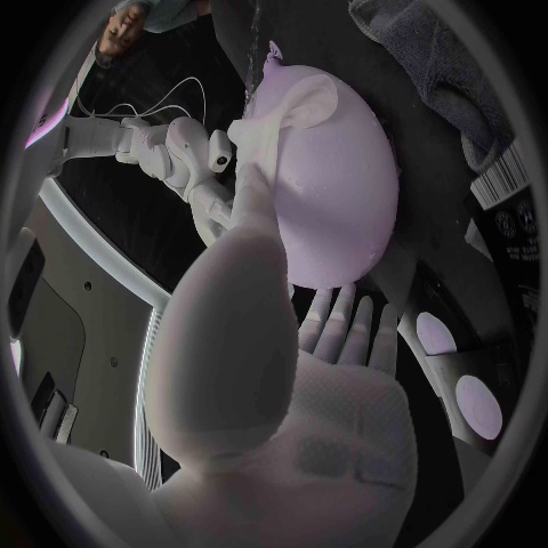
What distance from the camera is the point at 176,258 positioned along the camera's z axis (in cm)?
133.7

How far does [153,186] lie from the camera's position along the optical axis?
0.912m

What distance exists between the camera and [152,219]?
3.460 feet

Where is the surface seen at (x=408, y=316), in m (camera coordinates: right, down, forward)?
(0.218, 0.055, 0.197)

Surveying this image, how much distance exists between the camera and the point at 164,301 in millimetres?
1438

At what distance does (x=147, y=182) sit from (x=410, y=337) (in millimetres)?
1528

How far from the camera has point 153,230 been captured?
1.109 meters

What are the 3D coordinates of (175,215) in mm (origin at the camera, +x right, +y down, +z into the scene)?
(-831, -397, 1103)

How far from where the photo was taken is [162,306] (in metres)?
1.401

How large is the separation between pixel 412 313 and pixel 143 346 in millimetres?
1761

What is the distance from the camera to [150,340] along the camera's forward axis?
3.820 ft

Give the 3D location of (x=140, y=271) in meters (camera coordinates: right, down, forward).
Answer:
(-1.399, -0.031, 1.267)

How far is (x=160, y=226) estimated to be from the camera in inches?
43.93

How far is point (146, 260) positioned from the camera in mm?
1255
